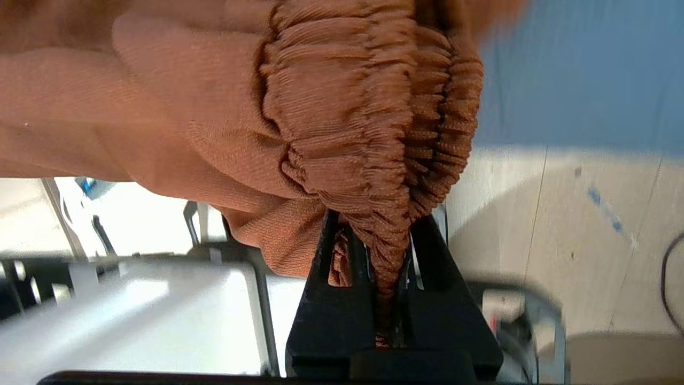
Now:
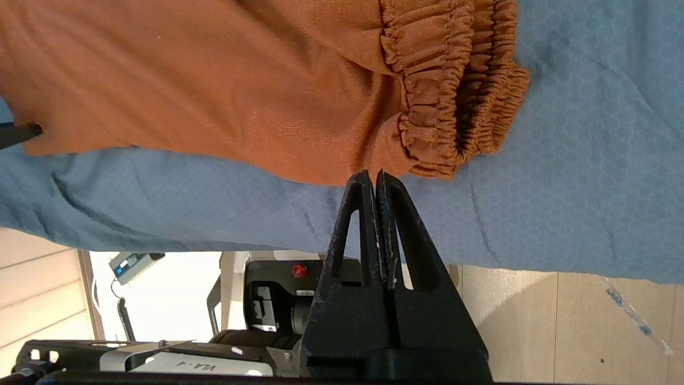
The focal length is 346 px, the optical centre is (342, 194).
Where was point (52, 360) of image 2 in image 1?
[18, 273]
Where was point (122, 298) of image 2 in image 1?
[95, 215]
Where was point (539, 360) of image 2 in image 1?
[515, 257]
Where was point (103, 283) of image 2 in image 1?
[72, 200]
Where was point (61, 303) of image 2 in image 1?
[32, 221]
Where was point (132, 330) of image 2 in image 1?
[110, 245]
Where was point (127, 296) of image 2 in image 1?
[100, 213]
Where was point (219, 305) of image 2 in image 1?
[196, 214]
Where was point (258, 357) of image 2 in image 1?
[238, 257]
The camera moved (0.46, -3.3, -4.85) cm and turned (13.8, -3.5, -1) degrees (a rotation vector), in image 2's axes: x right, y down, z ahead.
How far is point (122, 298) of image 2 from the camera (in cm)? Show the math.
Same point in image 1: (95, 215)
Lens distortion: small
With the camera's turn undone = (95, 215) rotated by (-13.8, 3.5, 1) degrees = (115, 295)
Parallax in x = 115 - 122 = -7 px, too small to triangulate
Depth ≈ 141.7 cm
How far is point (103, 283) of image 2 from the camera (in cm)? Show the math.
Same point in image 1: (72, 200)
Lens distortion: small
With the camera's turn undone = (72, 200) rotated by (-13.8, 3.5, 1) degrees = (96, 279)
Parallax in x = 96 - 103 = -7 px, too small to triangulate
Depth ≈ 144.7 cm
